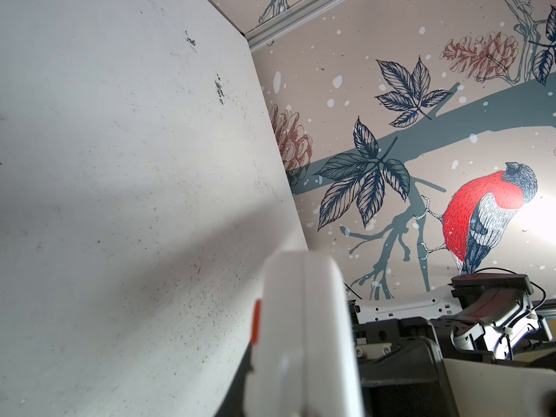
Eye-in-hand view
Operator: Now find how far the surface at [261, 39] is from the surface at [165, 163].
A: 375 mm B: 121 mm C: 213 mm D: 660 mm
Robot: D
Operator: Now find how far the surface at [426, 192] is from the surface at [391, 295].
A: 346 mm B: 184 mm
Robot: A
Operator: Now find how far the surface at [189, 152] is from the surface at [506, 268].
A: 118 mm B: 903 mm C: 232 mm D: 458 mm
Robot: B
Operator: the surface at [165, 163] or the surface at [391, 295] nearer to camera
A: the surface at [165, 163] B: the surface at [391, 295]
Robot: A
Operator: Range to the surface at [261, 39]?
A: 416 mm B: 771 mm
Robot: B
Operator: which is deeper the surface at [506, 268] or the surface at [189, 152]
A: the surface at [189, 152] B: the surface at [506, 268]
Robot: B
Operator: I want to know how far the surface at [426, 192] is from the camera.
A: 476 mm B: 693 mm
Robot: B
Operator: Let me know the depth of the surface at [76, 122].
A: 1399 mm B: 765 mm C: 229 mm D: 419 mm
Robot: C
